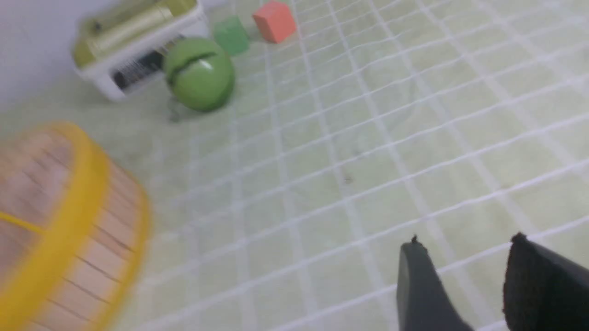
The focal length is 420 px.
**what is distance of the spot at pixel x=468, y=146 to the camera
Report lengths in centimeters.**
30.1

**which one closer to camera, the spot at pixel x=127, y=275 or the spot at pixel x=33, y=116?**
spot at pixel x=127, y=275

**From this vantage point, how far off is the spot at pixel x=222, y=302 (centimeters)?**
30.0

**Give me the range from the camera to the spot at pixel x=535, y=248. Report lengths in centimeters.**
10.8

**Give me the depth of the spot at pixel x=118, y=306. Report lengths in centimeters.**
33.9

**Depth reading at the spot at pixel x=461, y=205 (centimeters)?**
27.0

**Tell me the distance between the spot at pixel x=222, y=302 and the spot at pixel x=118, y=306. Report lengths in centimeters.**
10.0

